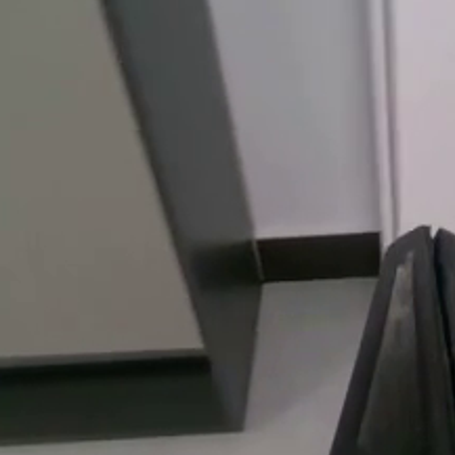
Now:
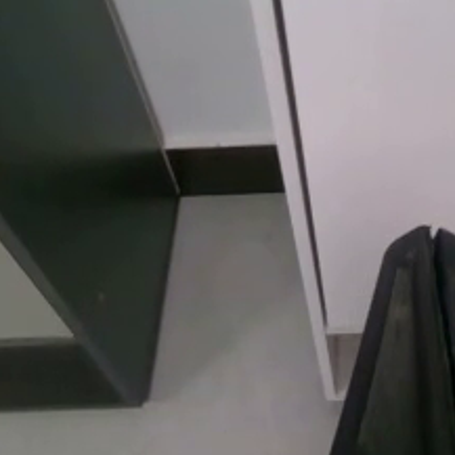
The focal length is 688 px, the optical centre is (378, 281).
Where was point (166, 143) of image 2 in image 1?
[257, 234]
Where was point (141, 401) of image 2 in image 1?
[240, 429]
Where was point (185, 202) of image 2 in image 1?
[267, 287]
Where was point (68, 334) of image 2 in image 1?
[198, 349]
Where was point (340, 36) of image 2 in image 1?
[424, 86]
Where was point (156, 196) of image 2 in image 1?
[245, 280]
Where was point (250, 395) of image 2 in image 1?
[329, 425]
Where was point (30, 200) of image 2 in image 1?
[190, 231]
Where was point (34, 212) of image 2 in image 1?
[191, 242]
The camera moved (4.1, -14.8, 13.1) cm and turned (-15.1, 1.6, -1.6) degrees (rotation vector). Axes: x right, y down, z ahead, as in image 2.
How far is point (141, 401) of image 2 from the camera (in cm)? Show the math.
In image 1: (240, 429)
Lens distortion: small
Without the rotation = (240, 429) rotated by (15.1, -1.6, 1.6) degrees = (221, 242)
Parallax in y = 242 - 401 = -159 px
Pixels from centre = 242 - 281 = -39 px
Depth = (focal length × move down - pixels from centre × move ahead) / parallax = (688 × (-14.8) - (-39) × 13.1) / (-159) = (-10182.4 - (-510.9)) / (-159) = -9671.5 / (-159) = 60.8 cm
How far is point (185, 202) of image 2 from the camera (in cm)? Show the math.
In image 1: (267, 287)
Lens distortion: small
Without the rotation = (267, 287) rotated by (15.1, -1.6, 1.6) degrees = (245, 98)
Parallax in y = 98 - 202 = -104 px
Pixels from centre = 98 - 281 = -183 px
Depth = (focal length × move down - pixels from centre × move ahead) / parallax = (688 × (-14.8) - (-183) × 13.1) / (-104) = (-10182.4 - (-2397.3)) / (-104) = -7785.1 / (-104) = 74.9 cm
